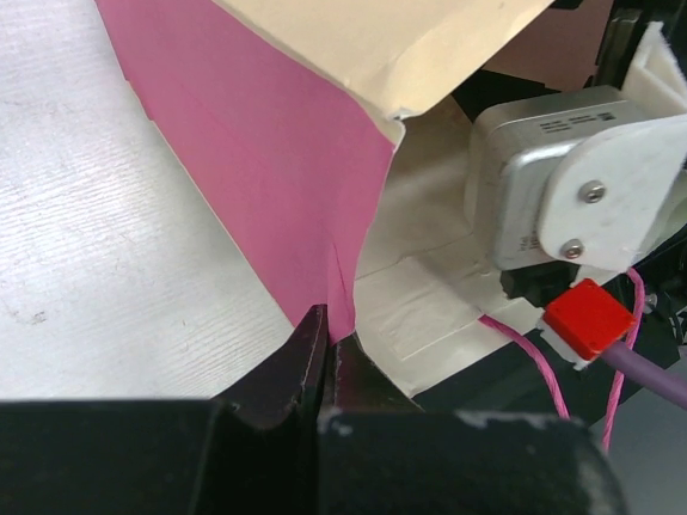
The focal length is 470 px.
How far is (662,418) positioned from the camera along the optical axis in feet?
1.635

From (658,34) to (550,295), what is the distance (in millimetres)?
80

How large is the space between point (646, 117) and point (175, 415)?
0.408 feet

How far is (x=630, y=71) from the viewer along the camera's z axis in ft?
0.422

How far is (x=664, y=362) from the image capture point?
0.498 metres

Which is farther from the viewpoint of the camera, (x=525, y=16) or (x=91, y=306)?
(x=91, y=306)

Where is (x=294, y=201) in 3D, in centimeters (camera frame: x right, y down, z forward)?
(-1.4, -1.5, 13.1)

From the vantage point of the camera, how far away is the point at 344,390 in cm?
8.2

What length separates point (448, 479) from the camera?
3.0cm

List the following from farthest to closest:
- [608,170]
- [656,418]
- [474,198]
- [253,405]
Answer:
1. [656,418]
2. [474,198]
3. [608,170]
4. [253,405]

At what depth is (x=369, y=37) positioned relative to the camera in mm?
83

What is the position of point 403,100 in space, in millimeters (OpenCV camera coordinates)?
(10, -26, 77)

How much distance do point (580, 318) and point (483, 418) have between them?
11.5 cm

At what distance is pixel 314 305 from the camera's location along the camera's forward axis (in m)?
0.145

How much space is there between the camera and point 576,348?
0.432 feet

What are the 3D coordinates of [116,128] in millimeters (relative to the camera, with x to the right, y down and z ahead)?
(-144, -82, 298)

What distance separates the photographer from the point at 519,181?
115 mm

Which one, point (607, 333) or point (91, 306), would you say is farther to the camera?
point (91, 306)

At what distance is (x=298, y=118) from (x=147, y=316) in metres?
0.238

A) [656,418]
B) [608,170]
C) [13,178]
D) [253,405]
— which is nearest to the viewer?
[253,405]

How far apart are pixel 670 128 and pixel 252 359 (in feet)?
0.924

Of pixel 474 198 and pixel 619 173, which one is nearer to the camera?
pixel 619 173

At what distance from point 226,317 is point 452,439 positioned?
306 mm
